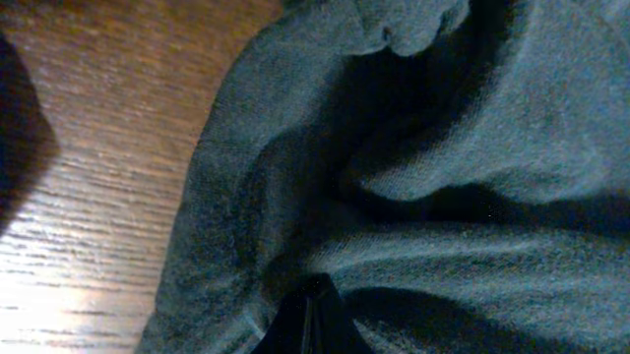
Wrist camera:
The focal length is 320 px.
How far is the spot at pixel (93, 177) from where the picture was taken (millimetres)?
about 80 millimetres
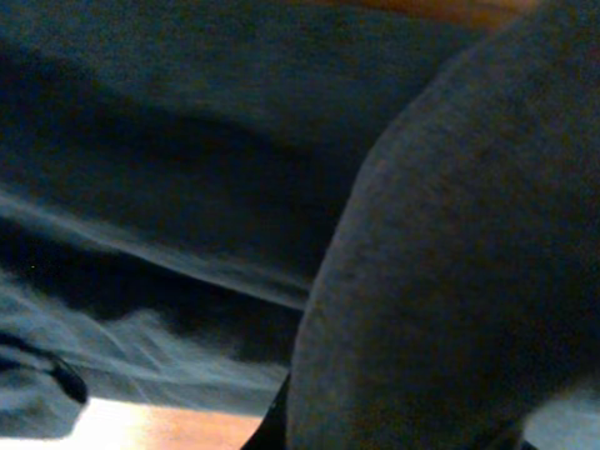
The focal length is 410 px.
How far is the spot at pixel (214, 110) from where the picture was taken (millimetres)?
about 101 millimetres
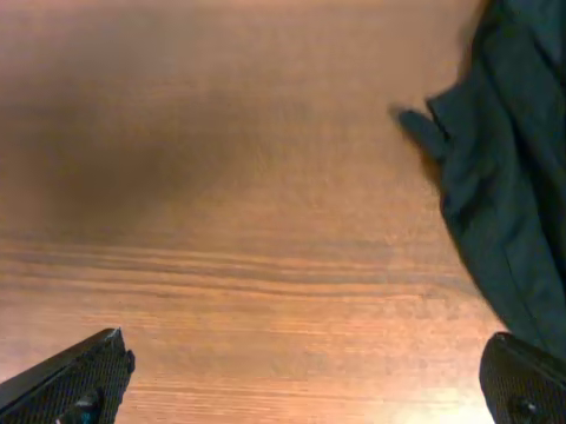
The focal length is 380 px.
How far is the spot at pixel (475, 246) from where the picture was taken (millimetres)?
about 280 millimetres
